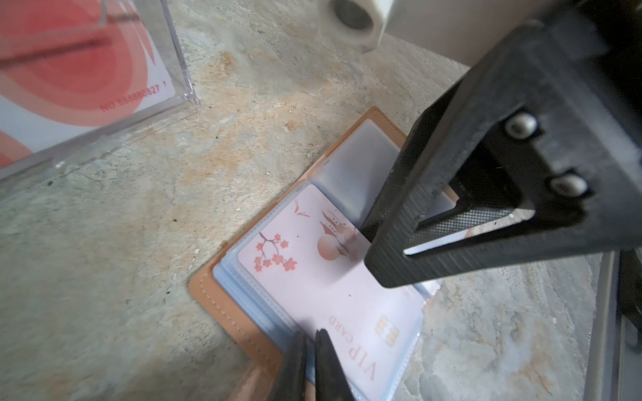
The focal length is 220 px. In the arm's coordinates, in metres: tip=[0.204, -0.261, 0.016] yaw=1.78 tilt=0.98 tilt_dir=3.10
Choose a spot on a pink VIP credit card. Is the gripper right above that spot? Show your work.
Pink VIP credit card: at (304, 255)
Spot straight below the gripper: (303, 337)
Offset right in the picture ≈ -0.002 m
Offset up in the picture ≈ 0.034 m
Picture right, in the arm's axes = (cos(yaw), sin(yaw)) = (cos(1.78), sin(1.78)) = (-0.208, 0.978)
Picture up, in the arm's axes = (-sin(yaw), cos(yaw)) = (-0.978, -0.208)
Move = offset right × picture right + offset up × picture up = -0.002 × (-0.208, 0.978) + 0.034 × (-0.978, -0.208) = (-0.033, -0.009) m
New position = tip + move = (0.204, -0.261) + (-0.033, -0.009) = (0.171, -0.270) m
Distance to move = √((-0.033)² + (-0.009)²) = 0.034 m
Lined up (within 0.02 m)? 0.034 ≥ 0.02, so no
